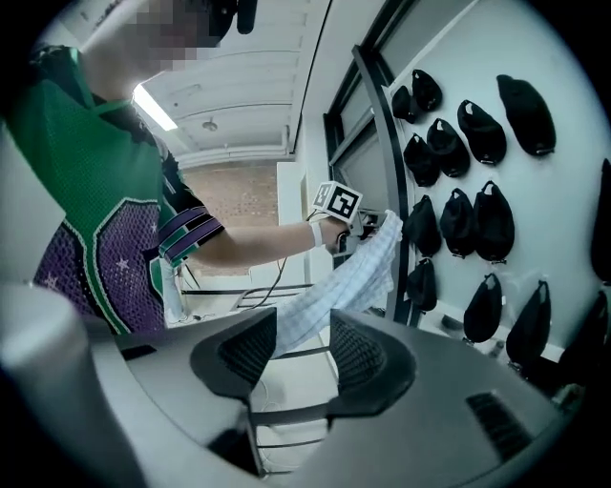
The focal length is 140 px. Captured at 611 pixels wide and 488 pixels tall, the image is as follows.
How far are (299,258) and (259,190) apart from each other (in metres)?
1.701

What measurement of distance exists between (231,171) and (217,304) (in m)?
2.465

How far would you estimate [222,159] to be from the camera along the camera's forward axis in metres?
2.302

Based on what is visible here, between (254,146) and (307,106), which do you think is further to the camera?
(254,146)

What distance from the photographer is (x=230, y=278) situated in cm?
259.3

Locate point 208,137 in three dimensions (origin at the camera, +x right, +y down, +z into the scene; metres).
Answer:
(-1.678, -1.851, 2.018)

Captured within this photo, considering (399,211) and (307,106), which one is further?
(307,106)

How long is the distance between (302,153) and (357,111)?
85.7cm

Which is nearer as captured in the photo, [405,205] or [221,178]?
[405,205]

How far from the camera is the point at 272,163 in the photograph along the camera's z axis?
2587 millimetres

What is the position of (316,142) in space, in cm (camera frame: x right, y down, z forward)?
(17.8, -115.8, 152.1)

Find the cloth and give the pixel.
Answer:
[354, 280]

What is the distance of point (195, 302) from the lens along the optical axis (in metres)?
2.124

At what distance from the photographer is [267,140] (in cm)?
243.8

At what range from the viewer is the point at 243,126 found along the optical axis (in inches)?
76.56

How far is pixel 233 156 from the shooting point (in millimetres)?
2229

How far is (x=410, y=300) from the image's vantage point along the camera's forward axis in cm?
67.7

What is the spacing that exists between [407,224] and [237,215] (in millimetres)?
2622
